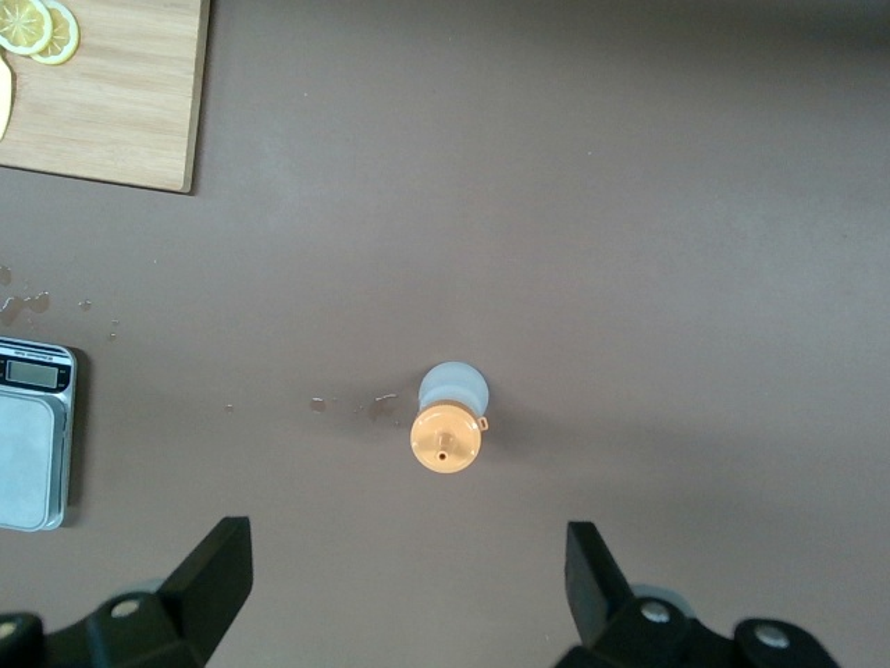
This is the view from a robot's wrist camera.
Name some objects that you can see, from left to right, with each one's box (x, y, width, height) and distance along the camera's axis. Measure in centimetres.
wooden cutting board: [0, 0, 210, 192], 52.9 cm
digital kitchen scale: [0, 337, 76, 195], 56.1 cm
lemon slice: [31, 0, 48, 65], 52.2 cm

